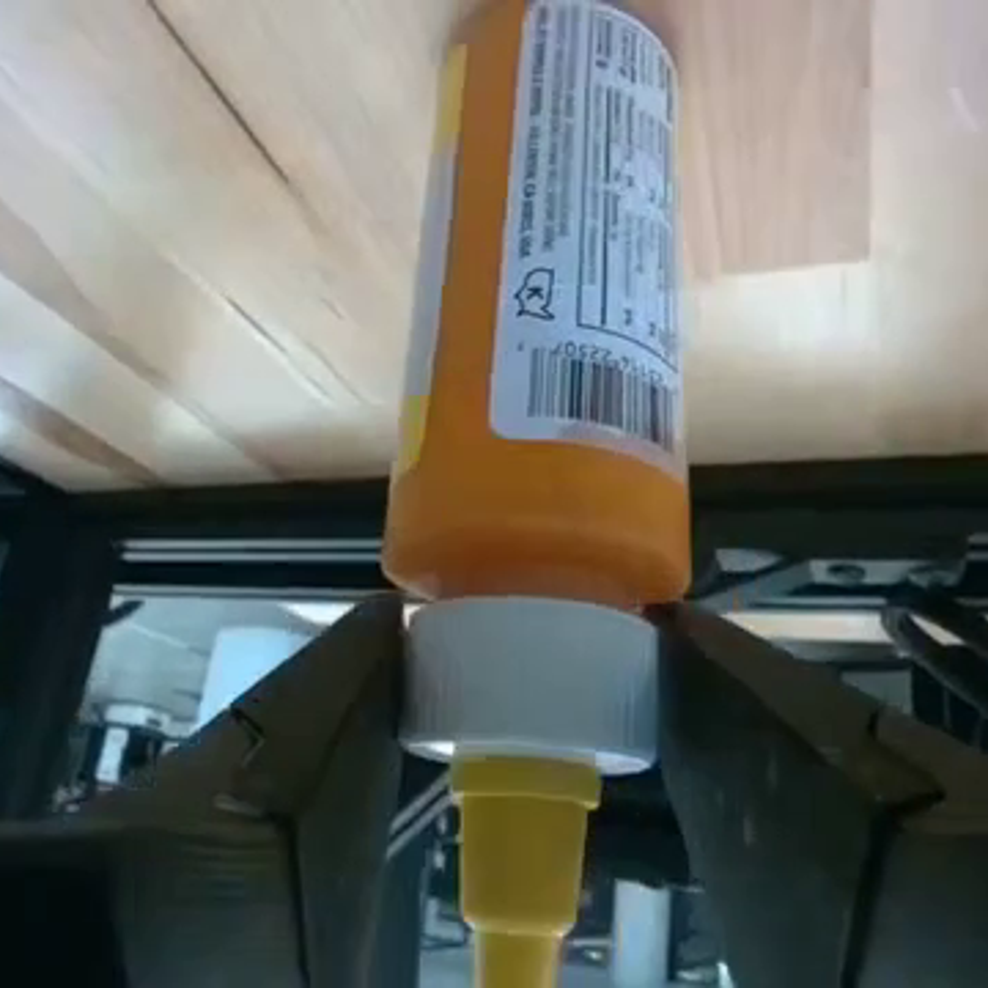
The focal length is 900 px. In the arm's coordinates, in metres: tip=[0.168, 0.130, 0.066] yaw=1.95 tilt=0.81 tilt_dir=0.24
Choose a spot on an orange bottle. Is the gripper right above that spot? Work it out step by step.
Orange bottle: pixel (553, 303)
Where the gripper would land: (600, 165)
Gap right in the image ≈ -0.005 m
Gap up in the image ≈ 0.028 m (measured parallel to the ground, though from here the point appears below the landing spot)
Image right, in the arm's axes = (cos(yaw), sin(yaw)) = (cos(1.95), sin(1.95)) = (-0.370, 0.929)
Image up, in the arm's axes = (-sin(yaw), cos(yaw)) = (-0.929, -0.370)
Move = gap right × image right + gap up × image up = -0.005 × (-0.370, 0.929) + 0.028 × (-0.929, -0.370) = (-0.024, -0.015) m
Goal = tip + move = (0.168, 0.130) + (-0.024, -0.015) = (0.144, 0.115) m
Distance to move = √((-0.024)² + (-0.015)²) = 0.028 m
Lined up (within 0.02 m)? 0.028 ≥ 0.02, so no
